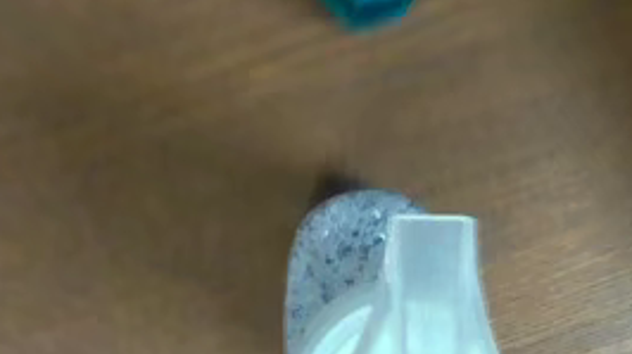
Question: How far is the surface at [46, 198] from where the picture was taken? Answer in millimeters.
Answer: 284mm.

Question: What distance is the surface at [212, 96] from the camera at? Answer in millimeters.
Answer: 283mm.

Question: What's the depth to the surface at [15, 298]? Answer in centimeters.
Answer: 28.3cm.

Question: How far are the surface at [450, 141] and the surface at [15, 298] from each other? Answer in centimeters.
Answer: 16.5cm.

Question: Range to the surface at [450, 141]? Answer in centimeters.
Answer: 28.1cm.

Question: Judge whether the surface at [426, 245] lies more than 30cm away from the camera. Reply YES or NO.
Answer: NO.

